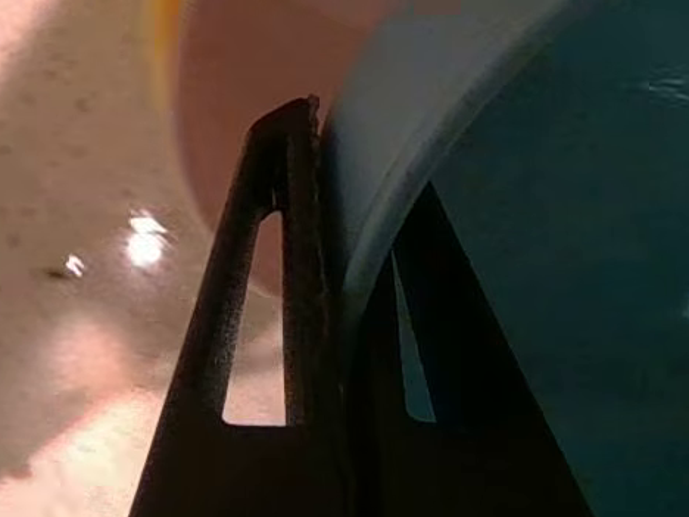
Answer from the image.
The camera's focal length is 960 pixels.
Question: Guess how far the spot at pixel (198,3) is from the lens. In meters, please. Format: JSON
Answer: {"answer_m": 0.205}

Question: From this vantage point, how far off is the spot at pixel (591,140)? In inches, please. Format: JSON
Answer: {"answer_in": 6.1}

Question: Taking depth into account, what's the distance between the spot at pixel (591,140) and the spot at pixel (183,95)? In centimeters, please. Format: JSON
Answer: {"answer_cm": 10.1}

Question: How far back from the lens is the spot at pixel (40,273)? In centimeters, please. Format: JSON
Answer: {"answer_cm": 25.2}

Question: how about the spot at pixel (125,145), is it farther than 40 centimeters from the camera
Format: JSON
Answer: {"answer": false}

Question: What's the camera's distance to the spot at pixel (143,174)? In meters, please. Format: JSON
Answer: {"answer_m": 0.238}

